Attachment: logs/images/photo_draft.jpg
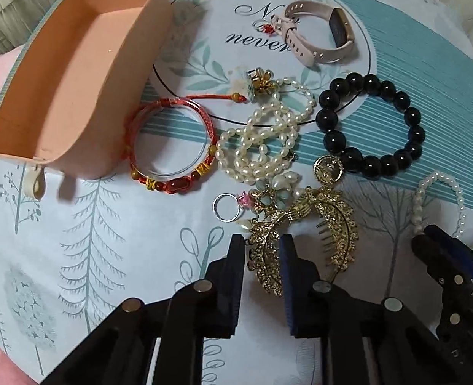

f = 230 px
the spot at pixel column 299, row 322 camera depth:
0.062 metres
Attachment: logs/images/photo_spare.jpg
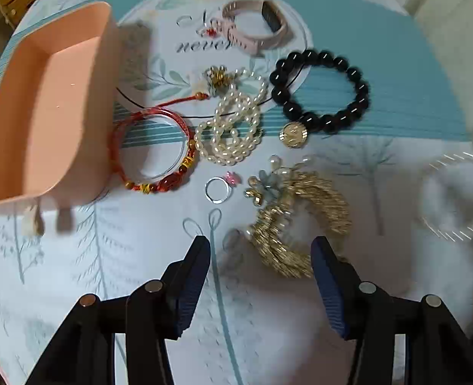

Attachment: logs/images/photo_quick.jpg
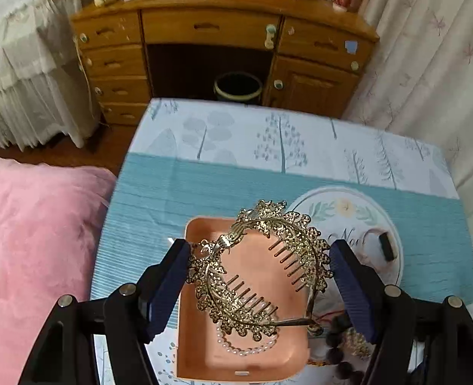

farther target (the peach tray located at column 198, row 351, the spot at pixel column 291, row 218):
the peach tray located at column 198, row 351
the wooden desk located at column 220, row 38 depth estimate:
0.680 metres
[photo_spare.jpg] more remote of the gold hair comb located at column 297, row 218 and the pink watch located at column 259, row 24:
the pink watch
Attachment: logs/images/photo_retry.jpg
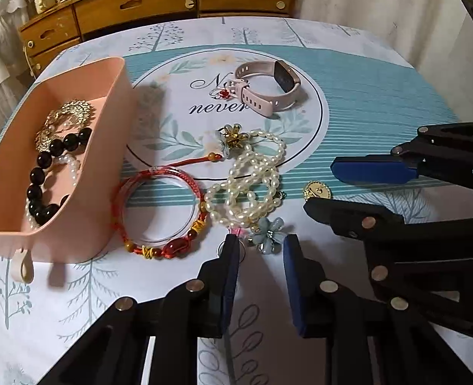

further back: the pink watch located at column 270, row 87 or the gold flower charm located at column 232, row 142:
the pink watch
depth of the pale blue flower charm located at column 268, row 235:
0.134 metres
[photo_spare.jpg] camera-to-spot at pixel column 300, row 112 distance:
0.161 metres
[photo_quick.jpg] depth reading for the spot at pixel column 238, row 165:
0.342 metres
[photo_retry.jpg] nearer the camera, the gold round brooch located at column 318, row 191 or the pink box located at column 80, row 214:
the pink box
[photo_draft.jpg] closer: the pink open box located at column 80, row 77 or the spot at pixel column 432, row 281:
the spot at pixel column 432, row 281
